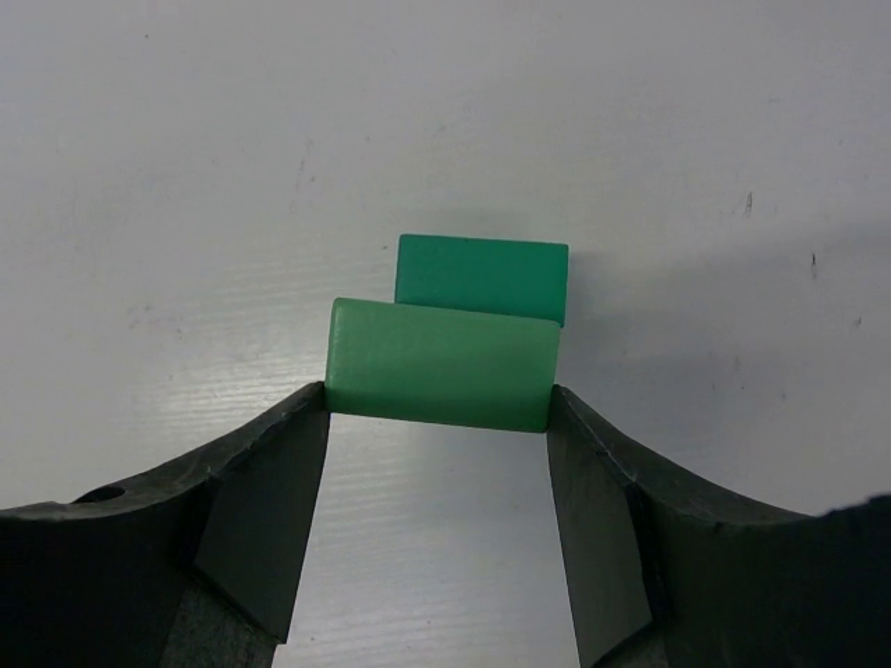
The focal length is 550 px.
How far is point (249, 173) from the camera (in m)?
0.243
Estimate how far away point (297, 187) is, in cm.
24.2
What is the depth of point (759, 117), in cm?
22.9
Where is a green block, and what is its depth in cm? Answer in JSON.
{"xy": [404, 362], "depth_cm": 14.0}
